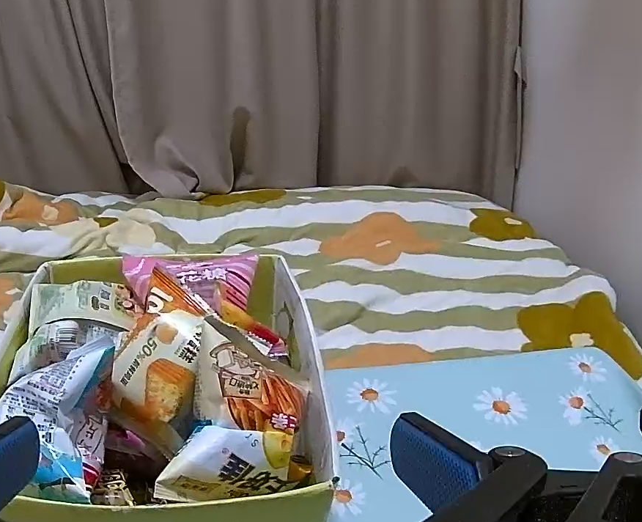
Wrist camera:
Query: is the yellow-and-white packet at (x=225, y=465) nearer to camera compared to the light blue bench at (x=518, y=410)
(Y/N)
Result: Y
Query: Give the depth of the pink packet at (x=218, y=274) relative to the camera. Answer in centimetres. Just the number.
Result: 41.7
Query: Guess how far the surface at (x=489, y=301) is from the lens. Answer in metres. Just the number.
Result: 1.070
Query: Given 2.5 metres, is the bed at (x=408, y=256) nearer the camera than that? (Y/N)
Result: Y
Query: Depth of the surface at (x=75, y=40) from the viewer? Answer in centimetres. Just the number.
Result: 130.1
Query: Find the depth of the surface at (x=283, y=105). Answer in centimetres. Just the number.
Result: 150.8
